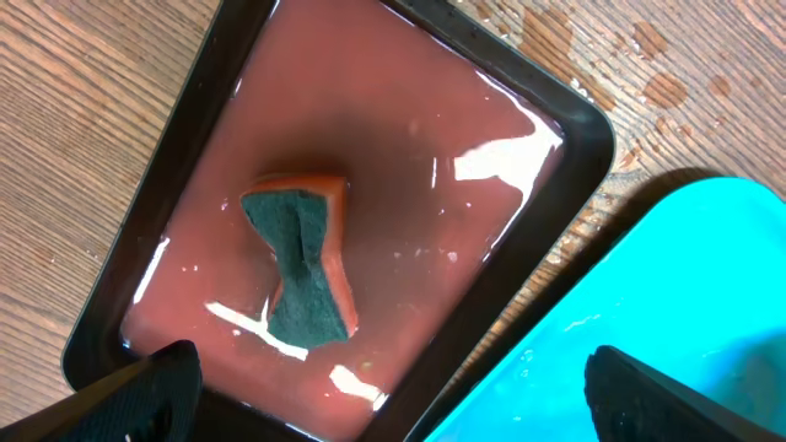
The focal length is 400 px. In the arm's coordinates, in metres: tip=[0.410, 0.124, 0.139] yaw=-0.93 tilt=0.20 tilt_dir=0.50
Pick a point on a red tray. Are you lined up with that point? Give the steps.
Red tray: pixel (405, 184)
Where the gripper would land: (386, 217)
Offset right in the picture ≈ 0.012 m
Offset up in the picture ≈ 0.019 m
Picture right, in the arm's axes = (cos(yaw), sin(yaw)) = (cos(-0.93), sin(-0.93)) = (0.598, -0.802)
Picture up, in the arm's axes = (-sin(yaw), cos(yaw)) = (0.802, 0.598)
Move = offset right × picture right + offset up × picture up = 0.012 × (0.598, -0.802) + 0.019 × (0.802, 0.598) = (0.022, 0.002) m
Goal = tip + move = (0.410, 0.124) + (0.022, 0.002) = (0.432, 0.126) m
Length of the move = √(0.022² + 0.002²) = 0.022 m
Lined up (within 0.02 m)? 0.022 ≥ 0.02, so no
